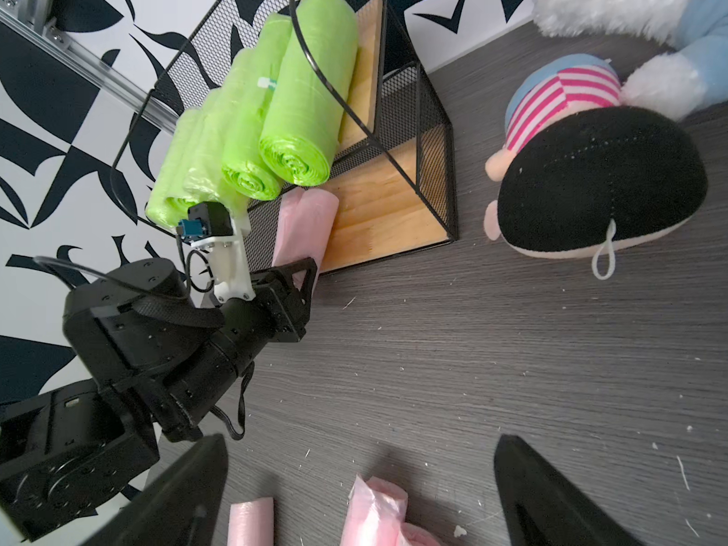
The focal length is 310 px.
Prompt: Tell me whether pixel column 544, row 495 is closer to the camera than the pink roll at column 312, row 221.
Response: Yep.

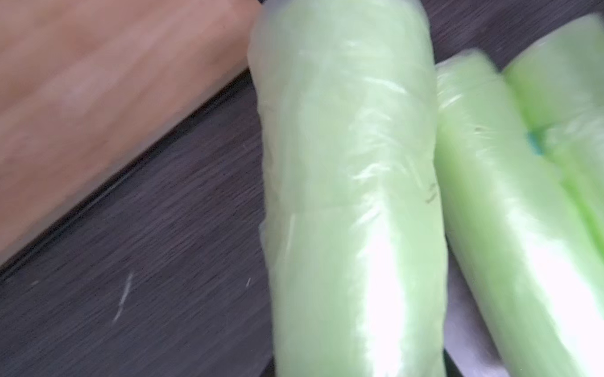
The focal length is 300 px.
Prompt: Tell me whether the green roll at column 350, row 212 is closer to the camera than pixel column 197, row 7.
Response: Yep.

